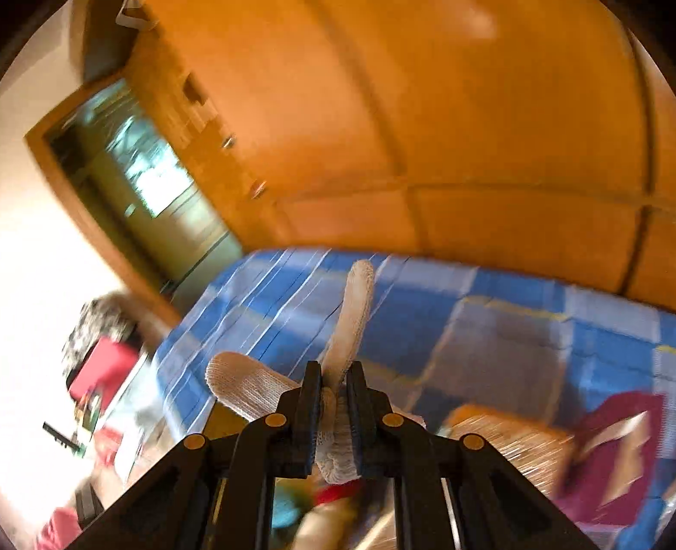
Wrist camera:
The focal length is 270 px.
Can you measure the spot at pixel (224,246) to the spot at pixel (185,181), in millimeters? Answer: The distance is about 1114 mm.
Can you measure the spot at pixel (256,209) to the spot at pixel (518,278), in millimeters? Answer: The distance is about 1446 mm.
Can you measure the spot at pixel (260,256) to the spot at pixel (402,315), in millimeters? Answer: The distance is about 568 mm.
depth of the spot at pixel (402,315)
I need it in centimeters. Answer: About 40.7 cm.
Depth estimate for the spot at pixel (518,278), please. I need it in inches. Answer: Roughly 13.8 in from the viewpoint.
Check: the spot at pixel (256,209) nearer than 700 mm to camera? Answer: No.
